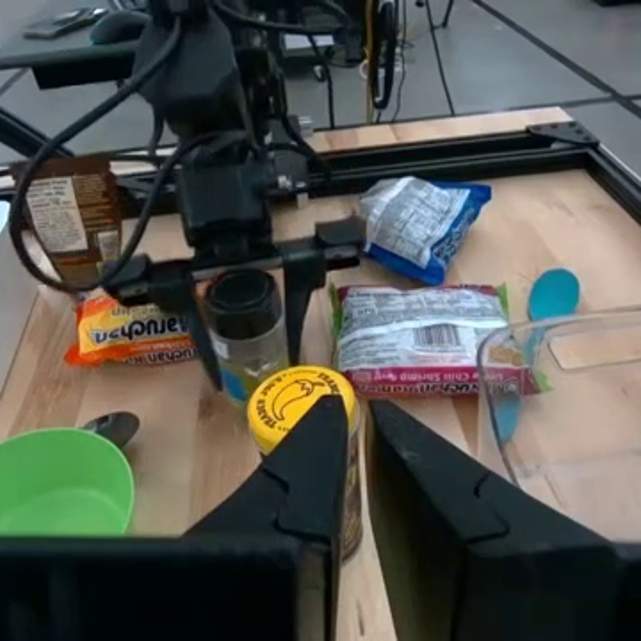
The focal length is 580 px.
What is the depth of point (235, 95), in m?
0.339
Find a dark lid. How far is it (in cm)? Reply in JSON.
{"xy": [241, 301], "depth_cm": 33.1}
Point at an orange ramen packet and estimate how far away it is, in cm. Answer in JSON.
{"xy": [127, 335], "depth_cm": 43.6}
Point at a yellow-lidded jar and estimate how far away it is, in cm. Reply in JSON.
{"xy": [285, 397], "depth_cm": 26.2}
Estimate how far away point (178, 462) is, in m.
0.377
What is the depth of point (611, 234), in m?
0.532
